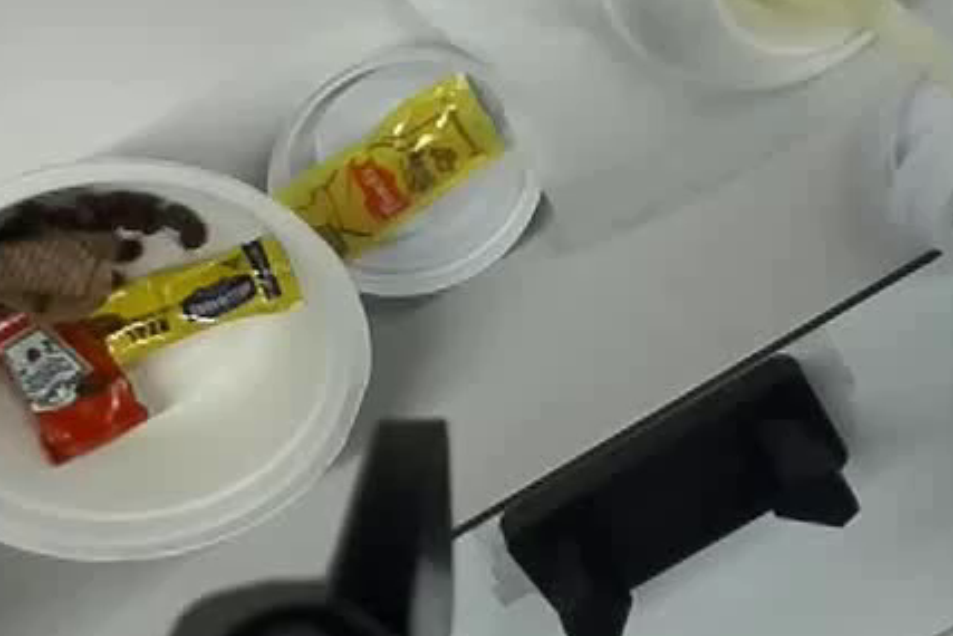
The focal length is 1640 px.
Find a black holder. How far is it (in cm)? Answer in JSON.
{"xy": [688, 496], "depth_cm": 63.8}
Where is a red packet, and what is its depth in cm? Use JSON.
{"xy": [59, 380], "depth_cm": 53.5}
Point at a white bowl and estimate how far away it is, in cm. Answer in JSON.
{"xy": [255, 418], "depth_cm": 56.2}
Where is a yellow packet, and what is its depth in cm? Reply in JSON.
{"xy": [199, 302], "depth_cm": 53.9}
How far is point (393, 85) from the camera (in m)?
0.534
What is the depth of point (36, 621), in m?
0.628
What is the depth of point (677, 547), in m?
0.647
